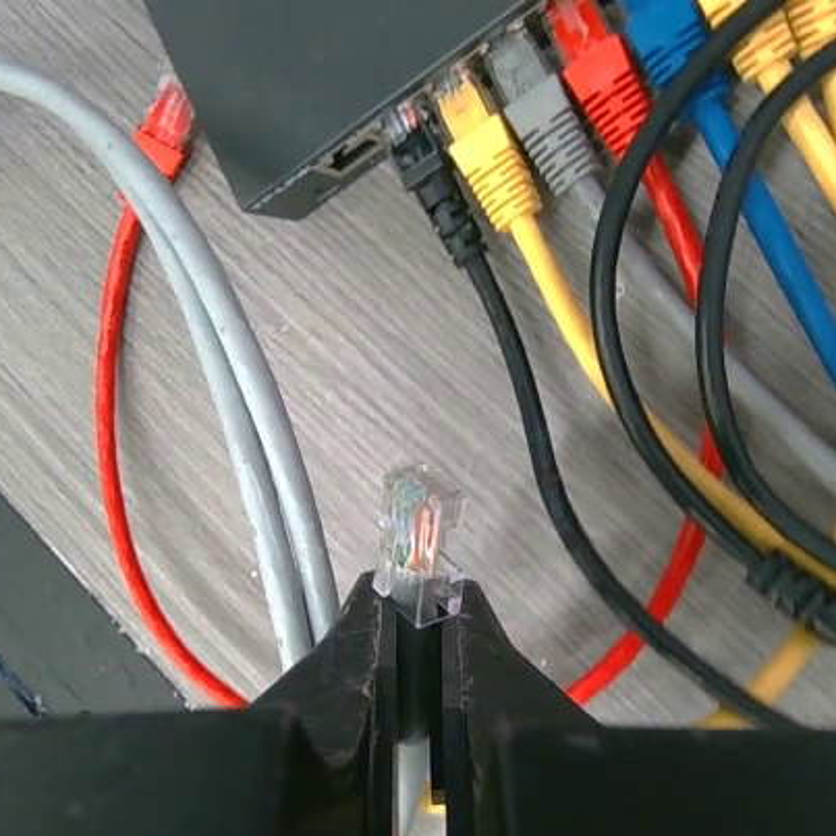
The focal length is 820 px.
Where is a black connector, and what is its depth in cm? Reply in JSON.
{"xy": [424, 166], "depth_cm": 18.4}
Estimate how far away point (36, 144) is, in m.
0.248
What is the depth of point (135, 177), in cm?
15.8
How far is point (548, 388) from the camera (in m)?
0.201
